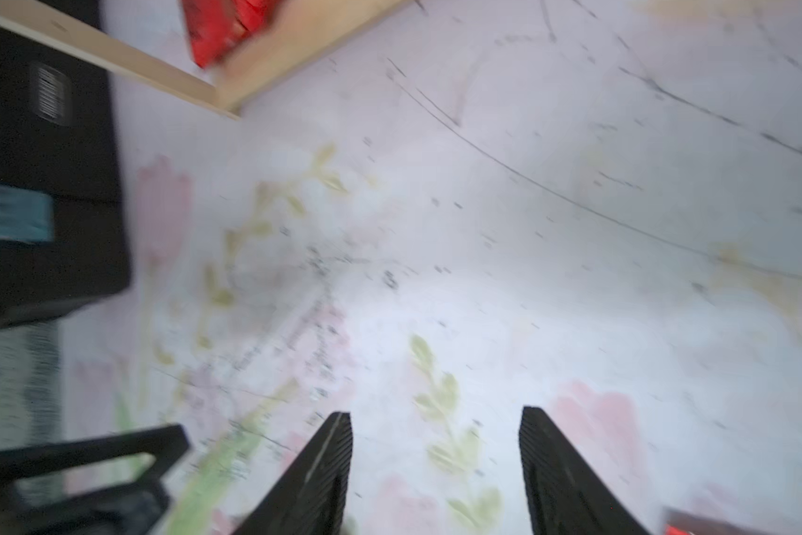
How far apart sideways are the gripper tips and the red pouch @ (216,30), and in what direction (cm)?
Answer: left: 17.2
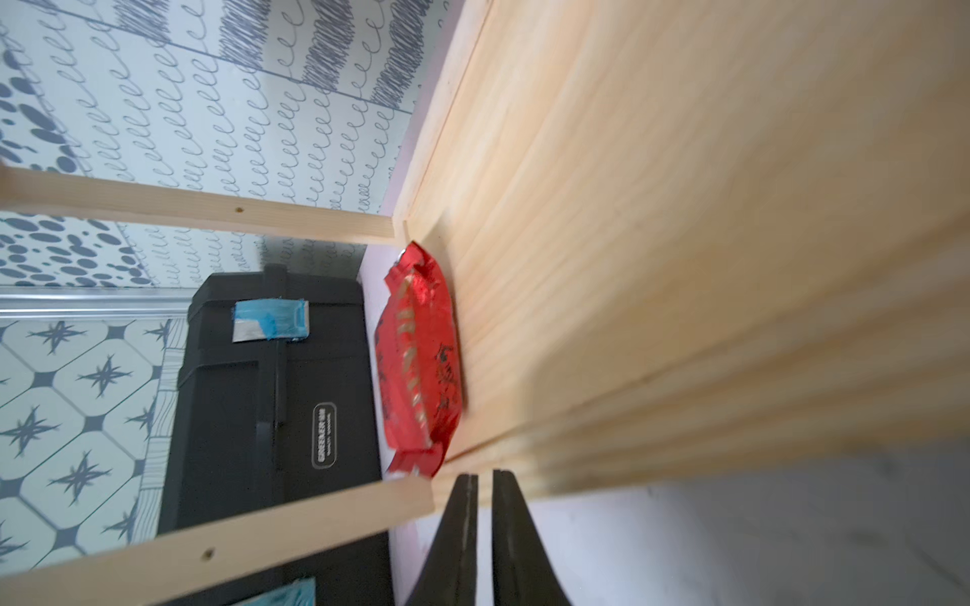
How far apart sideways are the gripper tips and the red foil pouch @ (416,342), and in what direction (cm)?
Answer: left: 2.9
